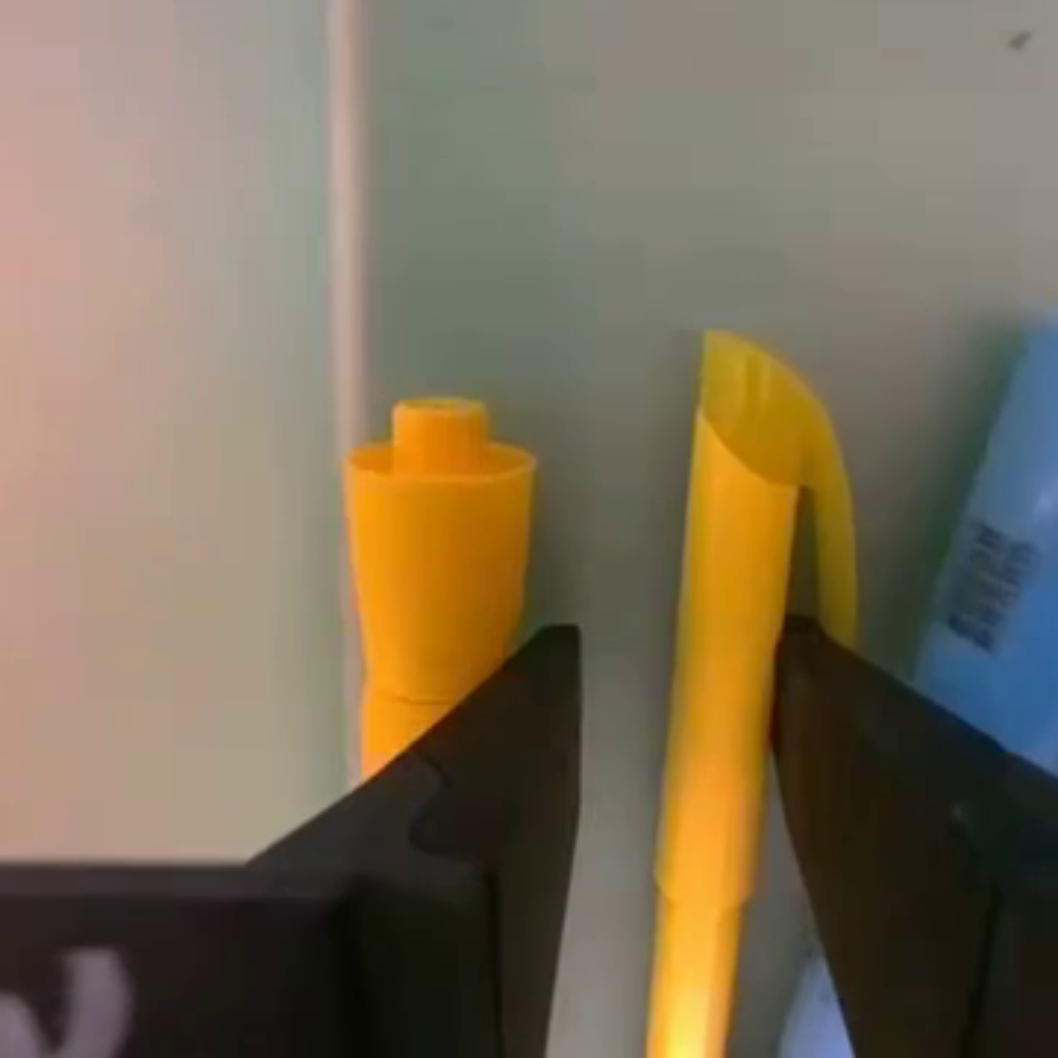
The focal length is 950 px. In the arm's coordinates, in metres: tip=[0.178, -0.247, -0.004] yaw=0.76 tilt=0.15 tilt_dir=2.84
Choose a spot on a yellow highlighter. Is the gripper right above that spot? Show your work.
Yellow highlighter: pixel (730, 648)
Where the gripper would land: (680, 685)
Offset right in the image ≈ 0.005 m
Offset up in the image ≈ 0.008 m
Image right, in the arm's axes = (cos(yaw), sin(yaw)) = (cos(0.76), sin(0.76)) = (0.725, 0.689)
Image up, in the arm's axes = (-sin(yaw), cos(yaw)) = (-0.689, 0.725)
Move = offset right * image right + offset up * image up = 0.005 * (0.725, 0.689) + 0.008 * (-0.689, 0.725) = (-0.002, 0.009) m
Goal = tip + move = (0.178, -0.247) + (-0.002, 0.009) = (0.176, -0.238) m
Length of the move = sqrt((-0.002)^2 + 0.009^2) = 0.009 m
Lined up (within 0.02 m)? 0.009 < 0.02, so yes
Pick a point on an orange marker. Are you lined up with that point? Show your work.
Orange marker: pixel (439, 548)
Where the gripper would land: (680, 685)
Offset right in the image ≈ -0.024 m
Offset up in the image ≈ 0.020 m
Image right, in the arm's axes = (cos(yaw), sin(yaw)) = (cos(0.76), sin(0.76)) = (0.725, 0.689)
Image up, in the arm's axes = (-sin(yaw), cos(yaw)) = (-0.689, 0.725)
Move = offset right * image right + offset up * image up = -0.024 * (0.725, 0.689) + 0.020 * (-0.689, 0.725) = (-0.031, -0.002) m
Goal = tip + move = (0.178, -0.247) + (-0.031, -0.002) = (0.147, -0.249) m
Length of the move = sqrt((-0.031)^2 + (-0.002)^2) = 0.031 m
Lined up (within 0.02 m)? 0.031 >= 0.02, so no
